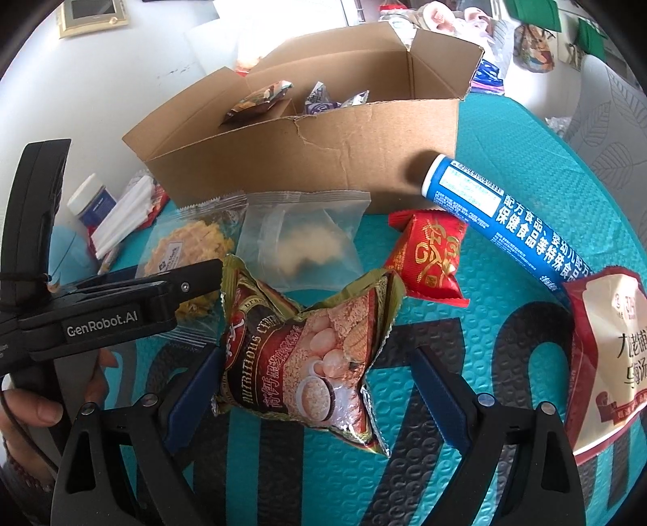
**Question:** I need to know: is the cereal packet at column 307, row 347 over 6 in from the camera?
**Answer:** No

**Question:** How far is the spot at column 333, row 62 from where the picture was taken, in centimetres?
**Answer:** I'd estimate 24.0 cm.

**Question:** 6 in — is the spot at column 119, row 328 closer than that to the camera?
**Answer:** Yes

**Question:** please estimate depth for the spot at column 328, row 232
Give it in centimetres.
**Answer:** Its depth is about 15.0 cm.

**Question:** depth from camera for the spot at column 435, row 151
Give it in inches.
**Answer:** It's 4.7 in away.

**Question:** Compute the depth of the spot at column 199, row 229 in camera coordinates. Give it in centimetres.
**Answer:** The camera is 16.1 cm from the spot at column 199, row 229.

